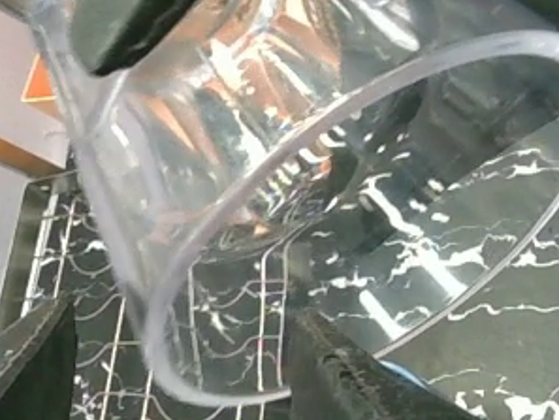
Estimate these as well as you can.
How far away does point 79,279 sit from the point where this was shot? Roughly 66.6cm from the viewpoint.
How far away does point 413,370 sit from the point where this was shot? Roughly 46.5cm from the viewpoint.
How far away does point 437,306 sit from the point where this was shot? Roughly 16.6cm from the viewpoint.
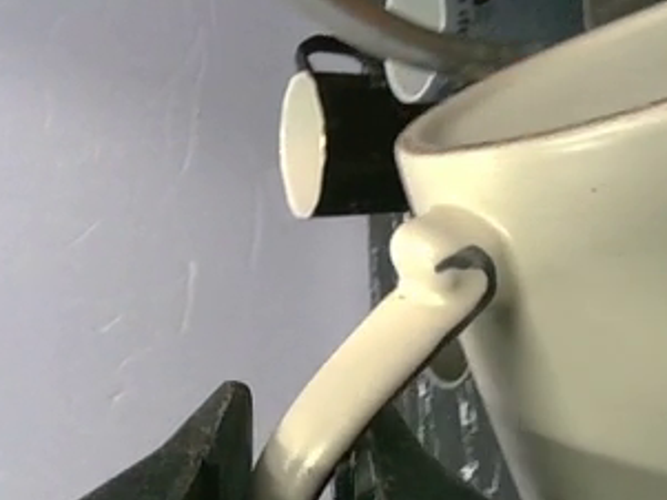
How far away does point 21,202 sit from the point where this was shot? Roughly 67.0cm from the viewpoint.
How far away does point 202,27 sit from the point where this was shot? Roughly 71.0cm from the viewpoint.
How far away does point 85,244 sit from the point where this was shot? Roughly 68.7cm from the viewpoint.
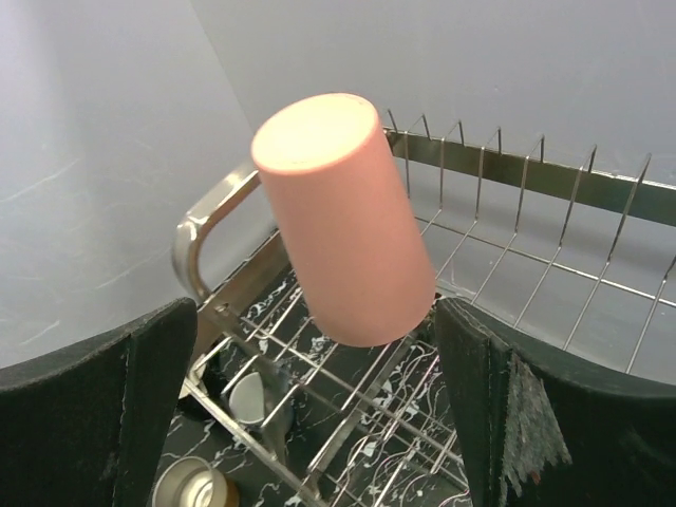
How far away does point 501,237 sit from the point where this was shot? Roughly 51.9cm from the viewpoint.
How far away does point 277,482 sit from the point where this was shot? Roughly 54.3cm from the viewpoint.
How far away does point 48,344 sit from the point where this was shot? Roughly 64.8cm from the viewpoint.
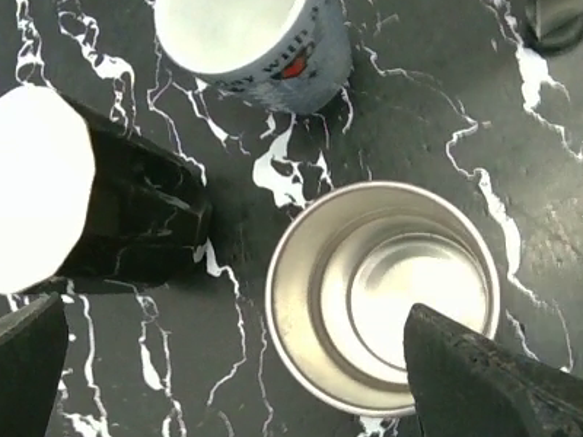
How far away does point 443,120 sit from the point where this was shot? Roughly 27.4cm from the viewpoint.
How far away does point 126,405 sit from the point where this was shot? Roughly 31.7cm from the viewpoint.
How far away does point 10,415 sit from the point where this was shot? Roughly 10.8cm from the viewpoint.
